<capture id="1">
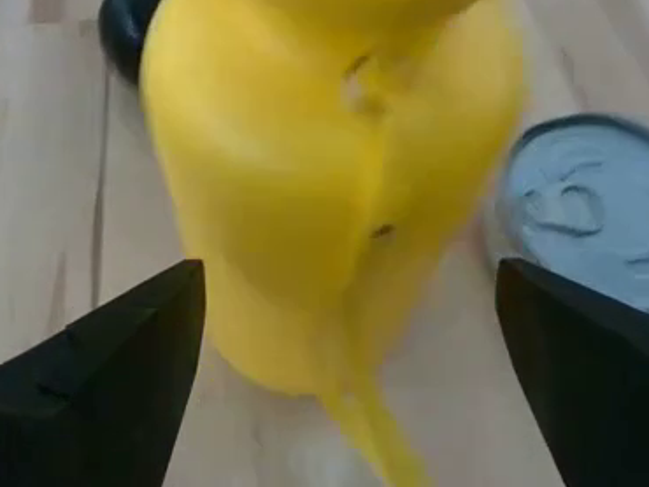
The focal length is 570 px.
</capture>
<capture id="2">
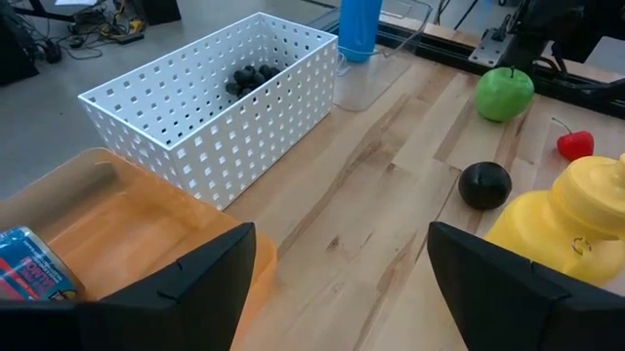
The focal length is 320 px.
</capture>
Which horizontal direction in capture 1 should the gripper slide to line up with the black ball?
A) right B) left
B
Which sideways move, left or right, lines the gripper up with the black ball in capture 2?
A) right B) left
A
